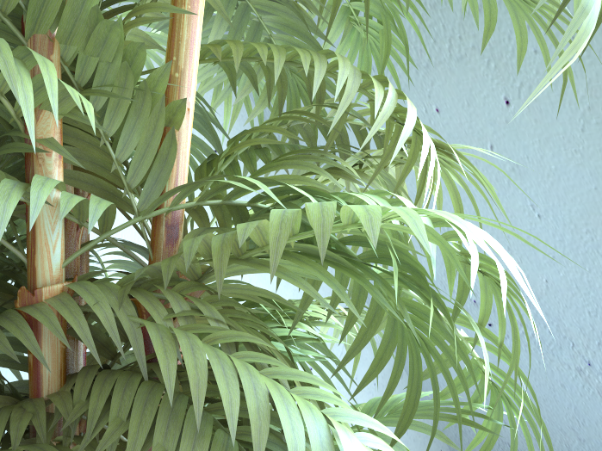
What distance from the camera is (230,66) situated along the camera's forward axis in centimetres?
69

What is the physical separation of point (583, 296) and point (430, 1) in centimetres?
68

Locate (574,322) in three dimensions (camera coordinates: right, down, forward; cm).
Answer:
(58, 21, 166)

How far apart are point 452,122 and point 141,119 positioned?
3.63ft

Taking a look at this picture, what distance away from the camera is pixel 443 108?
1.53 metres

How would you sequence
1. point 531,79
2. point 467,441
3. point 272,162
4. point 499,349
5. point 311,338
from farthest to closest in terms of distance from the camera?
point 467,441 → point 531,79 → point 311,338 → point 272,162 → point 499,349

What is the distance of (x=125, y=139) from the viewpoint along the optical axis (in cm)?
52

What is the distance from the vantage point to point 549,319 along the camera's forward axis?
67.0 inches

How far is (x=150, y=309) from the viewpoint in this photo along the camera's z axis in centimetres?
47

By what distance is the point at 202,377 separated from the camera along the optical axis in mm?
408

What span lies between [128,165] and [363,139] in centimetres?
27

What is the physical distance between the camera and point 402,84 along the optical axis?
1565 mm

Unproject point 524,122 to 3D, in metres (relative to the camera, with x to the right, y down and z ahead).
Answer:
(0.41, -0.19, 1.42)

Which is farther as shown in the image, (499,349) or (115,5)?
(115,5)

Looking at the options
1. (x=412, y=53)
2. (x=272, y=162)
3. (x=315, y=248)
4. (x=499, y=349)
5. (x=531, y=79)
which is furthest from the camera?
(x=412, y=53)

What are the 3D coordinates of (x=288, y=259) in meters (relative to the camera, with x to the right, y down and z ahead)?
(-0.01, 0.02, 0.51)

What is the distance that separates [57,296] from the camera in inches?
19.0

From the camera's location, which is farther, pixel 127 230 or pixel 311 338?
pixel 127 230

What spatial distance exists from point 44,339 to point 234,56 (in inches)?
10.4

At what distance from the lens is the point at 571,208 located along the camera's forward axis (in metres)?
1.47

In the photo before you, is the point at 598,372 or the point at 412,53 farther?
the point at 598,372

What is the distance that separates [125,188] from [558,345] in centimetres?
142

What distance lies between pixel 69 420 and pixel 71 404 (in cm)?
2
